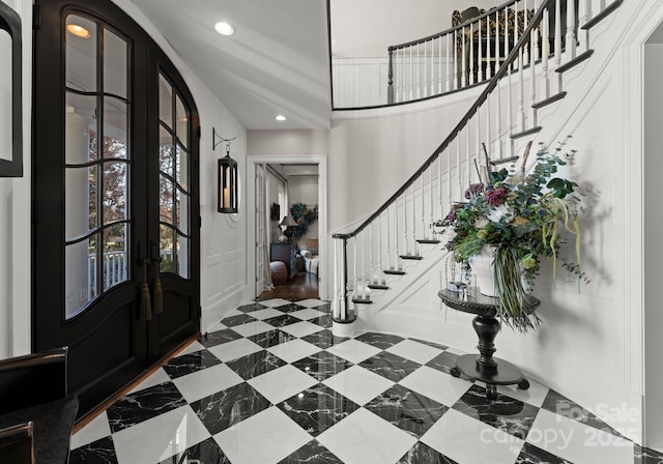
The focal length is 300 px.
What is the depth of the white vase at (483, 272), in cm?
204.7
